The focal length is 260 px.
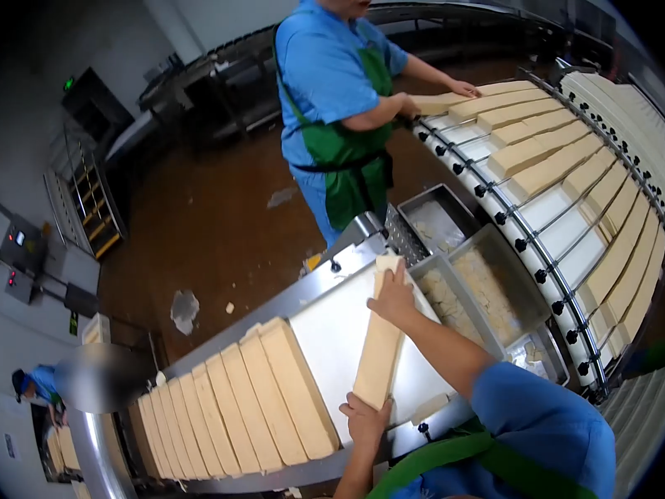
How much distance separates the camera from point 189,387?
673 millimetres

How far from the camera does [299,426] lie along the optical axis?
52.0 cm

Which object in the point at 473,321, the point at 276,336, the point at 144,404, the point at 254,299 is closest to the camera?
the point at 276,336

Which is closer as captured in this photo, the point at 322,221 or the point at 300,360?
the point at 300,360

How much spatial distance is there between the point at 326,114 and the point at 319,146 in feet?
0.562

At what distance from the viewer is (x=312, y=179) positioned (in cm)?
82.7

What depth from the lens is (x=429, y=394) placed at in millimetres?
535

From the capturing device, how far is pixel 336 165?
2.480ft

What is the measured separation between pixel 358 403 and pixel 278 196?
216.0cm

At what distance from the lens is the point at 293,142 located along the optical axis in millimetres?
753

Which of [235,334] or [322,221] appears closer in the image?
[235,334]

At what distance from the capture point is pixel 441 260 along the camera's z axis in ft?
4.223

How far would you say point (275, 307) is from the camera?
28.81 inches

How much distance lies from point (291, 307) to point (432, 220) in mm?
1350

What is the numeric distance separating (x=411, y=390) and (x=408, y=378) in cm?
3.7

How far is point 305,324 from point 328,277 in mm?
145

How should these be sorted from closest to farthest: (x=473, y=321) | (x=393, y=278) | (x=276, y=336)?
(x=393, y=278), (x=276, y=336), (x=473, y=321)

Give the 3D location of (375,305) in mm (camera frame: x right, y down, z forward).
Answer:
(96, 123, 555)

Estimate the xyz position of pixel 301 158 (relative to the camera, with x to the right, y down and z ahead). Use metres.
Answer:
(-0.093, -0.284, 0.760)

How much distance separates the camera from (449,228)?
164.7cm

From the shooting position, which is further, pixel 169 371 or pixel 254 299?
pixel 254 299

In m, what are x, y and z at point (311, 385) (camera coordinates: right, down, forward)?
(-0.050, 0.342, 0.578)

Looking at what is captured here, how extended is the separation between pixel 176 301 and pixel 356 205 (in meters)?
2.093
